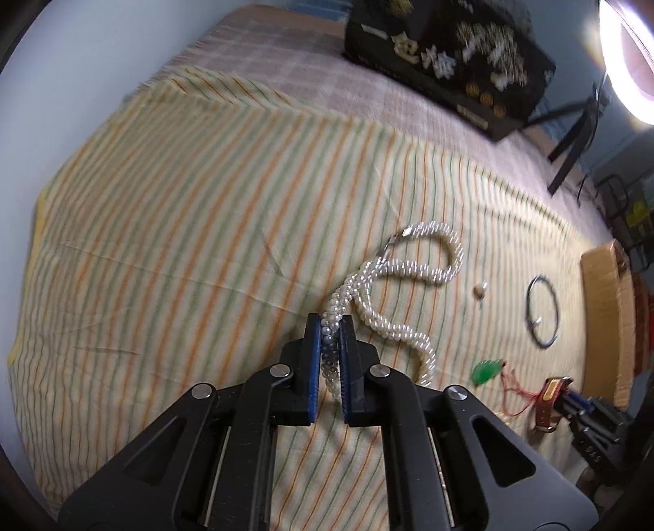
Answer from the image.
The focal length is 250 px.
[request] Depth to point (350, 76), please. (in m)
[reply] 0.217
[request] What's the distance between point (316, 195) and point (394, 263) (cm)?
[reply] 6.5
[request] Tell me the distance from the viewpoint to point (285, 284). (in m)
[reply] 0.134
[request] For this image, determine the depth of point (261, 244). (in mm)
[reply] 138
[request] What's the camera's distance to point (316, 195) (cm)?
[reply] 15.5
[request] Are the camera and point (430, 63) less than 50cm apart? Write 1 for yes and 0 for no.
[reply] 1
